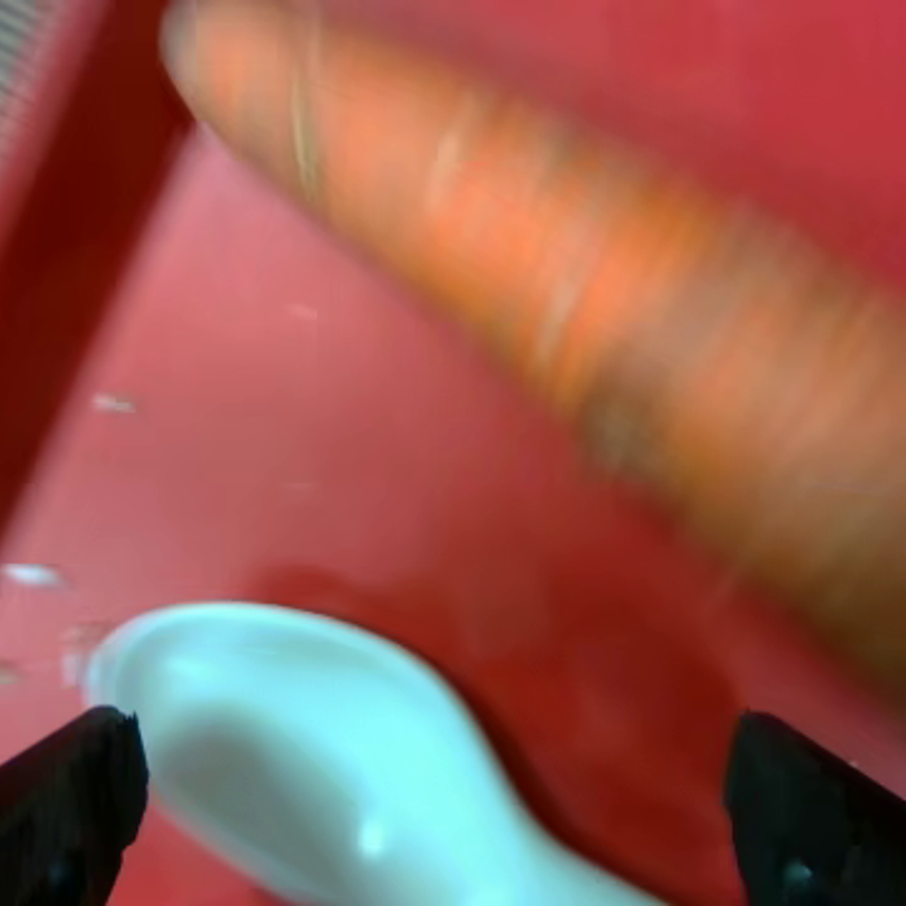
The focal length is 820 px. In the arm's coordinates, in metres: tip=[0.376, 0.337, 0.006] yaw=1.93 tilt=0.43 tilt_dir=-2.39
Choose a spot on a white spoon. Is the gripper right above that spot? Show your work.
White spoon: at (323, 766)
Where the gripper would land: (440, 724)
Error right in the image ≈ -0.015 m
Error up in the image ≈ -0.007 m
Image right, in the arm's axes = (cos(yaw), sin(yaw)) = (cos(1.93), sin(1.93)) = (-0.352, 0.936)
Image up, in the arm's axes = (-sin(yaw), cos(yaw)) = (-0.936, -0.352)
Move = error right × image right + error up × image up = -0.015 × (-0.352, 0.936) + (-0.007) × (-0.936, -0.352) = (0.012, -0.012) m
Target = tip + move = (0.376, 0.337) + (0.012, -0.012) = (0.388, 0.325) m
Length of the move = √(0.012² + (-0.012)²) = 0.017 m
Lined up (within 0.02 m)? 0.017 < 0.02, so yes
